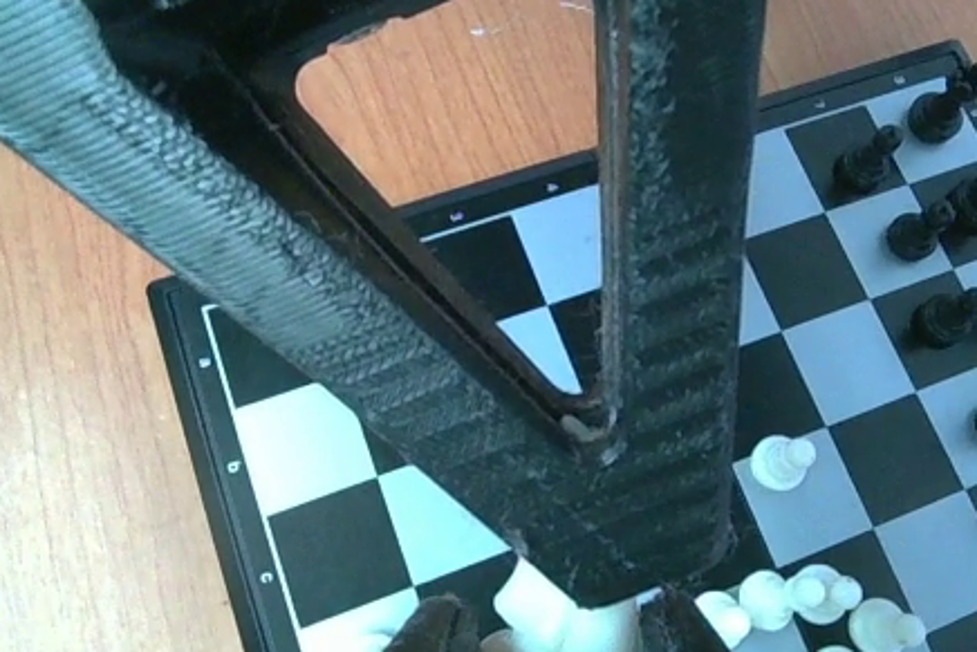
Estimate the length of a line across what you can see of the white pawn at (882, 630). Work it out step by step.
True span ~ 1.8 cm
Edges: (852, 612), (910, 646)
Apparent span = sqrt((910 - 852)**2 + (646 - 612)**2) = 67 px
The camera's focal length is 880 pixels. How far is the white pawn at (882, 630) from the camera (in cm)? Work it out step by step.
Distance = focal length * true span / apparent span = 880 * 1.8 / 67 = 23.6 cm
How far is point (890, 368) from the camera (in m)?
0.267
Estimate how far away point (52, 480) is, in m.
0.252
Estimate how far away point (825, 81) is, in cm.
29.8
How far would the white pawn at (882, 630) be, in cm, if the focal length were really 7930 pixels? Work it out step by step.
Distance = focal length * true span / apparent span = 7930 * 1.8 / 67 = 213.0 cm
